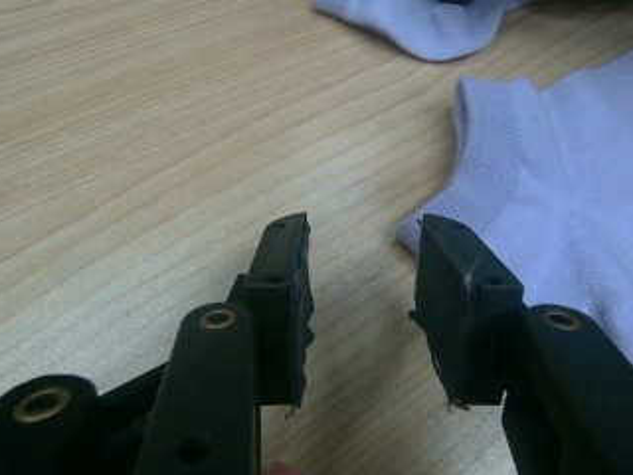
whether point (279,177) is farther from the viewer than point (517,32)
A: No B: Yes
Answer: A: No
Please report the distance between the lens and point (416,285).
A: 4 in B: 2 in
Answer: A: 4 in
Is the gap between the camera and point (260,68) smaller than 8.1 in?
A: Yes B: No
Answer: A: Yes
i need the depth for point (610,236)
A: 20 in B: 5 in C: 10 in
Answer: B: 5 in
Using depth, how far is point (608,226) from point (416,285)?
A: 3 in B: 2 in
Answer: A: 3 in
